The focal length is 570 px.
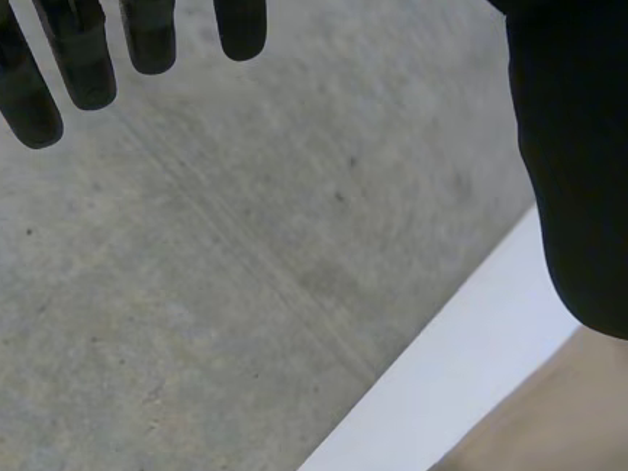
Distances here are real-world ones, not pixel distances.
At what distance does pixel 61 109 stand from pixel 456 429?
42.1 centimetres

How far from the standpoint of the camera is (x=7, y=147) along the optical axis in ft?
1.56

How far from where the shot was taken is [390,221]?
58.4 centimetres

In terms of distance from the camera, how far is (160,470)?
472mm

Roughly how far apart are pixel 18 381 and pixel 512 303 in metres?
0.42

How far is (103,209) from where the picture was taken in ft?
1.62

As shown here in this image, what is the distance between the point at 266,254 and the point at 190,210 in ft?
0.27

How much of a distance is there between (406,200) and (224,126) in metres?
0.20

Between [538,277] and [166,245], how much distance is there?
327 mm

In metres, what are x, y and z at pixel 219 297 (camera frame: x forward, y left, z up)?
(0.514, 0.087, -0.057)

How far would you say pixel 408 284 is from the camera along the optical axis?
22.81 inches

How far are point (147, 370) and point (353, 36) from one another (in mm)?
390

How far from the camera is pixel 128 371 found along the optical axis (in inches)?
18.78

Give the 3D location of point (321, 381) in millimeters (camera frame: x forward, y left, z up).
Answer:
(533, -6, -139)

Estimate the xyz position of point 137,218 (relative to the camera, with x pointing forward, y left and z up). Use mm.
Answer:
(501, 159, 16)

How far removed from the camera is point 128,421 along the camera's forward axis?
470 millimetres

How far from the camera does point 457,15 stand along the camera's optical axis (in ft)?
2.13

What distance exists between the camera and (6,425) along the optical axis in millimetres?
438

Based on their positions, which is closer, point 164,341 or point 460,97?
point 164,341
